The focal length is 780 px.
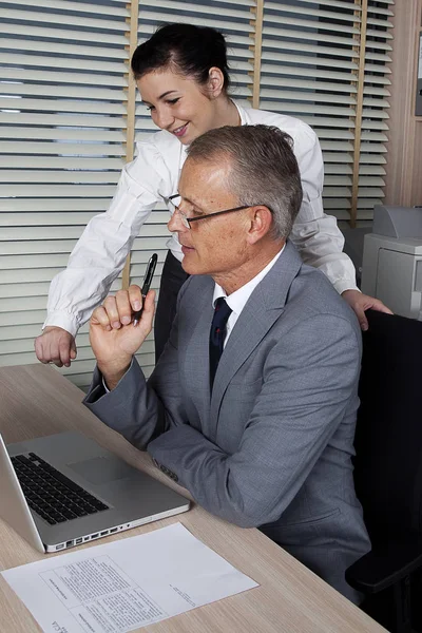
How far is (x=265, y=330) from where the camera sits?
147cm

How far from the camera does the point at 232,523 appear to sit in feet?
4.25

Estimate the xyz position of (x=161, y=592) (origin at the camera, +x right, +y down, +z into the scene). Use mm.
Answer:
(-68, 384, 1084)

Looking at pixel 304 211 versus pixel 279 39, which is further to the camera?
pixel 279 39

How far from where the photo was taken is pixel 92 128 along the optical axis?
2.98 m

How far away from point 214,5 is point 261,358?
2.14m

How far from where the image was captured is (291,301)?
1492 millimetres

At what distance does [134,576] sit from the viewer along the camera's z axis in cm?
112

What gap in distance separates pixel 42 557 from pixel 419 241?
6.83ft

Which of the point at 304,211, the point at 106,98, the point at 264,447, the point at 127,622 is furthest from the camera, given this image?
the point at 106,98

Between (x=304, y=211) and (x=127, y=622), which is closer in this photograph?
(x=127, y=622)

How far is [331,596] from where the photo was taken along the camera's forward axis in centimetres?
109

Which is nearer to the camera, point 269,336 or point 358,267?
point 269,336

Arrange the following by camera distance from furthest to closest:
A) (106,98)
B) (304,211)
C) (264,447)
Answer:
(106,98)
(304,211)
(264,447)

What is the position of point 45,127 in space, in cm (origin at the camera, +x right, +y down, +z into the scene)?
(-62, -71, 291)

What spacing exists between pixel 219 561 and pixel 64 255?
198cm

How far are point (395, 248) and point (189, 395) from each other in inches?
60.1

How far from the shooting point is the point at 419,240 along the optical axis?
114 inches

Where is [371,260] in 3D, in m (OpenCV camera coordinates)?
(0.62, -0.22, 3.02)

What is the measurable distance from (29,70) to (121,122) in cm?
39

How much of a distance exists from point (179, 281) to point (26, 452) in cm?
101

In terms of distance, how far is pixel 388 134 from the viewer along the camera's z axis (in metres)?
3.69

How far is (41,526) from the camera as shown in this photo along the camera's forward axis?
125 centimetres
